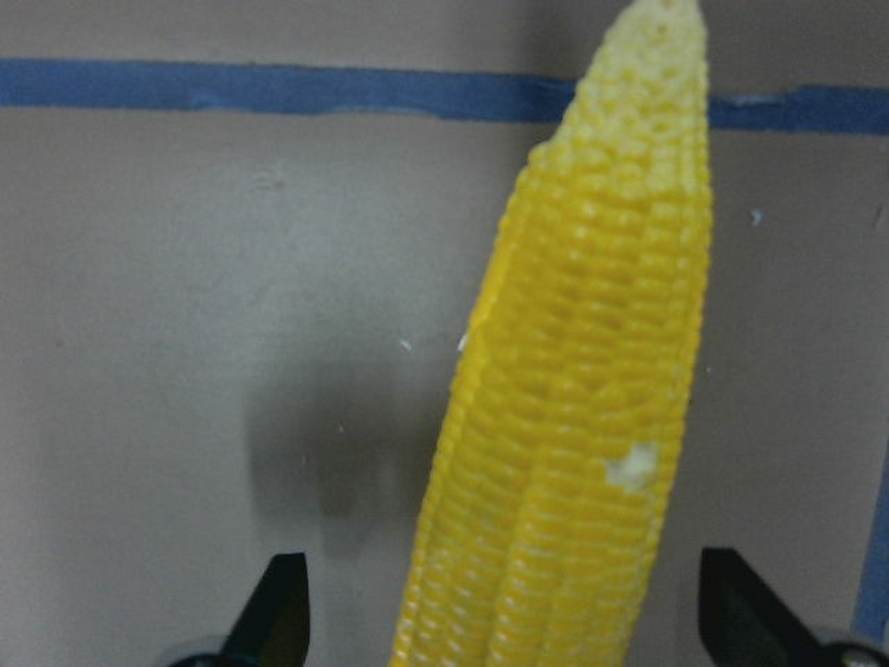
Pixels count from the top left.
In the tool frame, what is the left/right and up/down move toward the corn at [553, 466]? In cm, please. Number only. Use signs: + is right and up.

[+0.8, +3.7]

